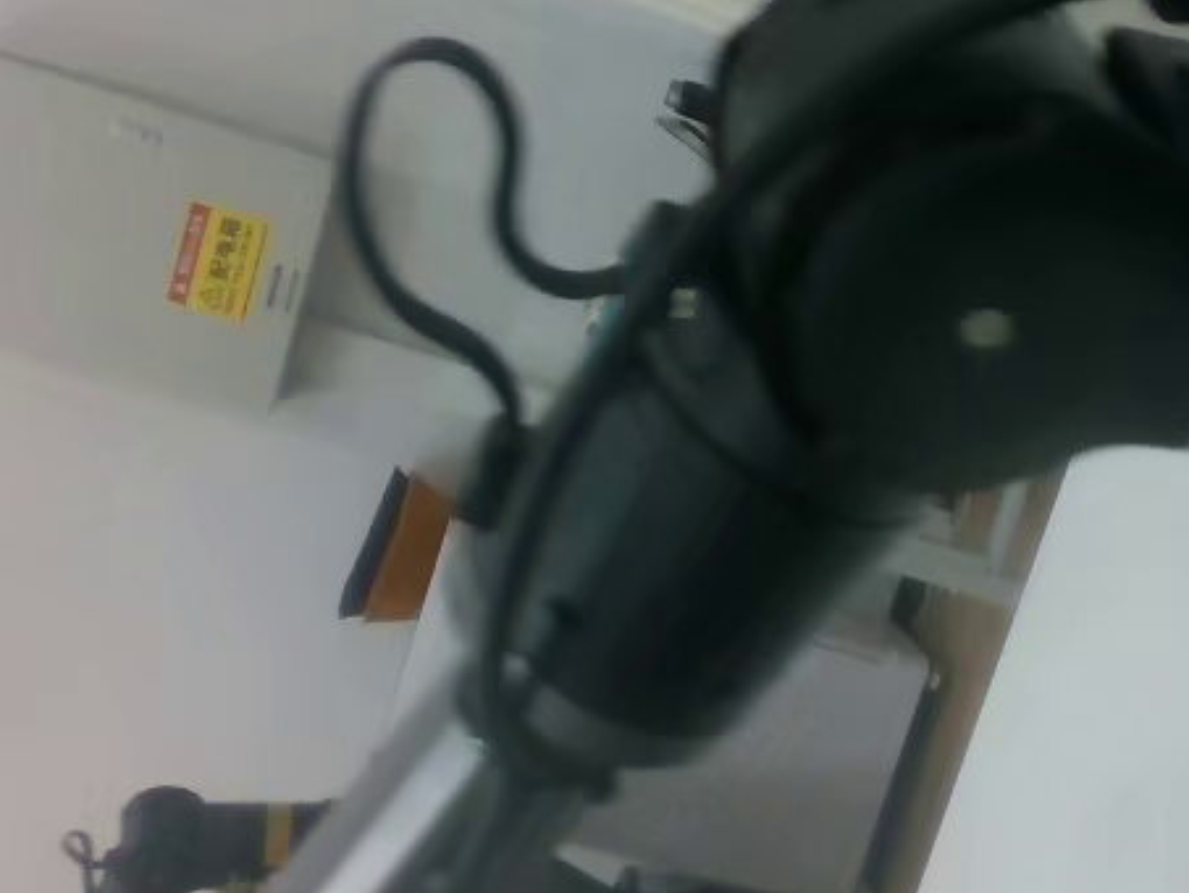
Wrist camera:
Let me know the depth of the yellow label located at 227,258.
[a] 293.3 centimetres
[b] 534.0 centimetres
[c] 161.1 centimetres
a
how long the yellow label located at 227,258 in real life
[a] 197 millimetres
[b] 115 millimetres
a
